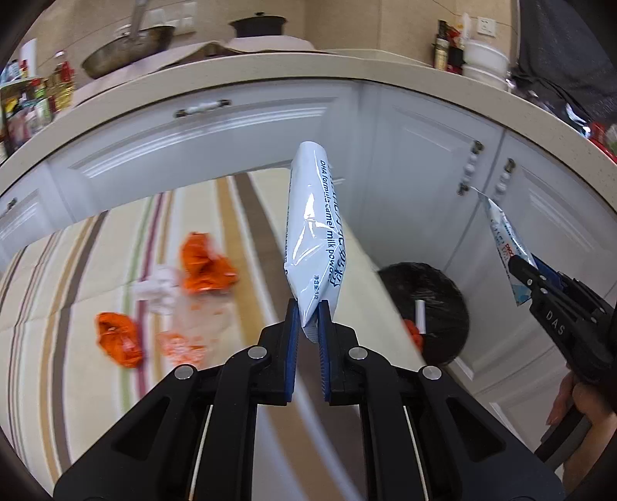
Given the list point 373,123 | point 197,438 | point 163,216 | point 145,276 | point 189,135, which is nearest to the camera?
point 197,438

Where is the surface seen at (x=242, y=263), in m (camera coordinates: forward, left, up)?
(0.244, 0.070, -0.014)

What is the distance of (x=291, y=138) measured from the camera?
0.550 meters

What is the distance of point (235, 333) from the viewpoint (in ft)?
0.612

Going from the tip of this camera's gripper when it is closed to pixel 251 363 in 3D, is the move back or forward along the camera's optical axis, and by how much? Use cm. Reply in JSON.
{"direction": "back", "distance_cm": 6.1}

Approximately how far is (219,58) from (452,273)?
70.0 centimetres

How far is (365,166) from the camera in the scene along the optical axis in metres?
0.668

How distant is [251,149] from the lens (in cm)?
51.5

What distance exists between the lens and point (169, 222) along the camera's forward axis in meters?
0.297

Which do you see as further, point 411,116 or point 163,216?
point 411,116

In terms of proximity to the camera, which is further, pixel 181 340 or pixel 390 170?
pixel 390 170

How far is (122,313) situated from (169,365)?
3.54 inches

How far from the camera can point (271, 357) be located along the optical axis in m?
0.076

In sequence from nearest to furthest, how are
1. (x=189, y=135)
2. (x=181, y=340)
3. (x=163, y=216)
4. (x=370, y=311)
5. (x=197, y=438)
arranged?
(x=197, y=438), (x=181, y=340), (x=370, y=311), (x=163, y=216), (x=189, y=135)

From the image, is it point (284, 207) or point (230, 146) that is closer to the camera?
point (284, 207)

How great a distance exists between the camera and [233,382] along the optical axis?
6.1 cm

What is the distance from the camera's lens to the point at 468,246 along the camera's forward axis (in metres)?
0.443

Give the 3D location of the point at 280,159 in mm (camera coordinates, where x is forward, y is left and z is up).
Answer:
(575, 76, 231)

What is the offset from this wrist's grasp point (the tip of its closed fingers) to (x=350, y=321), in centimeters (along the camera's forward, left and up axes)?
(6.6, -3.5, -2.7)

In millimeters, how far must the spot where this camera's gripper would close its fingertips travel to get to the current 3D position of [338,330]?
38

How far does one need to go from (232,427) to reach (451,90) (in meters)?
0.515

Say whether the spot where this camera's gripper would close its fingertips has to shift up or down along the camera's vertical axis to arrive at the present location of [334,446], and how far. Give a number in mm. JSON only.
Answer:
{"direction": "down", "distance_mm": 101}

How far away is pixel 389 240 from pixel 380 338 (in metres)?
0.550

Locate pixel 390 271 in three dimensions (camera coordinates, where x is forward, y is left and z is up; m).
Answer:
(0.546, -0.191, -0.051)

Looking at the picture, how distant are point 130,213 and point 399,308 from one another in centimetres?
60.8

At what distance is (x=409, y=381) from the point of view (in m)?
0.067

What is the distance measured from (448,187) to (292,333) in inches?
19.39
